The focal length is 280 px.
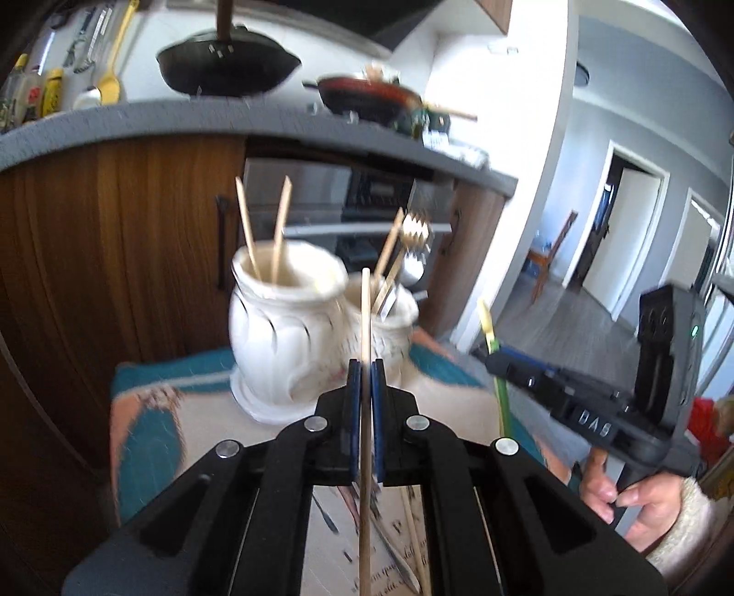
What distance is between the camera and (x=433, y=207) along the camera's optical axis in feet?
2.289

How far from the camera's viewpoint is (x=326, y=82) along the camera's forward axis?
0.625 metres

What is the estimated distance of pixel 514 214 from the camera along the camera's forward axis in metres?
0.997

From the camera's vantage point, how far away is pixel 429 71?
1.050 meters

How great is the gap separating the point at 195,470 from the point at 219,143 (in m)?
0.384

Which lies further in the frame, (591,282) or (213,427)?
(591,282)

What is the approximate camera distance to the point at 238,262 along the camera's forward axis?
0.613 ft

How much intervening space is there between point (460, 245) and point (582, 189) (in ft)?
9.664

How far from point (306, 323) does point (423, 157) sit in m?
0.499

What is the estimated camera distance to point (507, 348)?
7.27 inches

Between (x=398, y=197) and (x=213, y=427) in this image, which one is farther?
(x=398, y=197)

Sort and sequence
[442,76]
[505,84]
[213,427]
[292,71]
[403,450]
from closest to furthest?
[403,450], [213,427], [292,71], [505,84], [442,76]

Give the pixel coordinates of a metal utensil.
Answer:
(394, 550)

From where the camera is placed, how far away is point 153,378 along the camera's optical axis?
0.235m

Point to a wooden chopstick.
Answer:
[365,321]

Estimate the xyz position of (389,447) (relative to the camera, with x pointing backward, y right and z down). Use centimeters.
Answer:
(-7.2, 0.7, 4.1)

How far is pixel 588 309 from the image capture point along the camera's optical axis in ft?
8.303

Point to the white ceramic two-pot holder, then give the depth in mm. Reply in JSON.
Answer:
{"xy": [293, 339], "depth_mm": 181}

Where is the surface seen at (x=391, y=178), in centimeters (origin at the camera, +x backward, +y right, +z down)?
(-54.6, 5.9, -25.3)

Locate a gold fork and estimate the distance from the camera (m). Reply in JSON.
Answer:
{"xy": [413, 234], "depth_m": 0.292}

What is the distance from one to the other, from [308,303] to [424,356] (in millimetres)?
257
